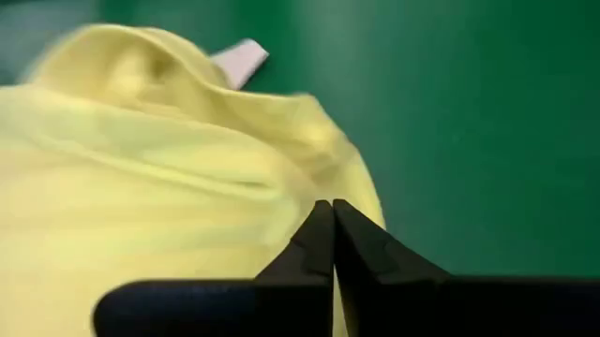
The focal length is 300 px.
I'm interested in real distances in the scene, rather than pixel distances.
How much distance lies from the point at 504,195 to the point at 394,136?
0.057 m

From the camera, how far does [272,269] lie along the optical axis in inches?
2.43

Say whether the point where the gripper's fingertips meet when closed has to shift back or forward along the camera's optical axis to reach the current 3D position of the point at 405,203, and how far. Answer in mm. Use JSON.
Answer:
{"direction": "forward", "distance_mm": 34}

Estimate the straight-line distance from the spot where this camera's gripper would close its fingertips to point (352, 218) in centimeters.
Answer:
2.2

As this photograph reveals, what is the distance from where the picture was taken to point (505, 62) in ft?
0.557

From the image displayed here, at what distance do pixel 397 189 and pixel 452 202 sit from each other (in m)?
0.025

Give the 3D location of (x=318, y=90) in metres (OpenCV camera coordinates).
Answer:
(0.010, -0.048, 0.183)

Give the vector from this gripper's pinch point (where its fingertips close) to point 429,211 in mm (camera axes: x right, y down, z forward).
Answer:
(49, 1, 30)

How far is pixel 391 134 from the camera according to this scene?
0.528ft

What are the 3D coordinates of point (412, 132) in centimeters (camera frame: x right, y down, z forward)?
(5.8, -1.9, 15.9)

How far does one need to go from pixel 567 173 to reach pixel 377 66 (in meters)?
0.108

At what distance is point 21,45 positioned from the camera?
259 millimetres

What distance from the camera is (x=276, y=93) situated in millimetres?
189

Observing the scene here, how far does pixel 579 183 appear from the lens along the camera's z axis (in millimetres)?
135

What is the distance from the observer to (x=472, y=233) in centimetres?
13.2

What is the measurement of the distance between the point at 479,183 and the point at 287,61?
0.435 feet

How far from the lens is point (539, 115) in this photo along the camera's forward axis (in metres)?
0.152

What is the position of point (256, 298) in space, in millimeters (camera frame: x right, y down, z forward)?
(-5, 14, 34)

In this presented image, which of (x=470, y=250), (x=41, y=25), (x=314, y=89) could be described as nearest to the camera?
(x=470, y=250)

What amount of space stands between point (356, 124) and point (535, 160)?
8.6cm

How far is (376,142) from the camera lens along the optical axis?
161 millimetres

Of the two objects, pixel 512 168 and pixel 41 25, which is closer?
pixel 512 168

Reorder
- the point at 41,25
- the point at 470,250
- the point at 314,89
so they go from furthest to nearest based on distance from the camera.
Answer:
the point at 41,25 → the point at 314,89 → the point at 470,250

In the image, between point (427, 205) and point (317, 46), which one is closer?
point (427, 205)

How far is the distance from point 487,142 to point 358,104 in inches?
2.69

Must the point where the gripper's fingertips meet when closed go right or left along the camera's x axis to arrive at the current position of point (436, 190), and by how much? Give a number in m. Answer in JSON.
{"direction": "right", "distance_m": 0.053}

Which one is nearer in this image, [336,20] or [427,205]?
[427,205]
